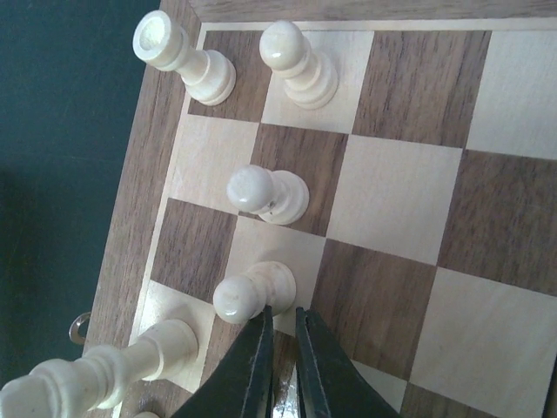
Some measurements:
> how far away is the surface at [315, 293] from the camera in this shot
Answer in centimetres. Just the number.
9.8
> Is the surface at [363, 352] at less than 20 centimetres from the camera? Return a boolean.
true
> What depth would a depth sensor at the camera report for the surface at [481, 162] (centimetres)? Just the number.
8.4
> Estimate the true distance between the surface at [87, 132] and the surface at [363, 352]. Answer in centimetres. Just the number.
16.9
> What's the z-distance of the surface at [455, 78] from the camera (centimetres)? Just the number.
8.8
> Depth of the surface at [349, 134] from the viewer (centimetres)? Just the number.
9.8
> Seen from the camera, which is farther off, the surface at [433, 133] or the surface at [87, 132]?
surface at [87, 132]
